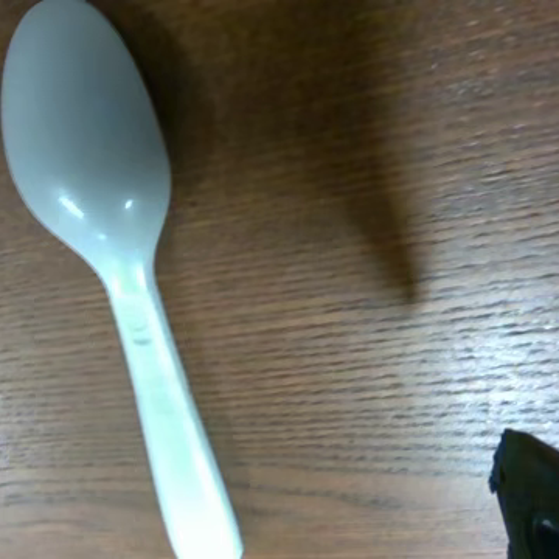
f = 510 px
Need the left-right offset of the white spoon at <86, 154> wrt the fingertips. Measure in cm. Format: JSON Use signs: + is right.
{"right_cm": -2.6}
I need the approach-axis distance from the fingertips to the white spoon at <86, 154>. Measure in cm. Format: JSON
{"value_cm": 2.2}
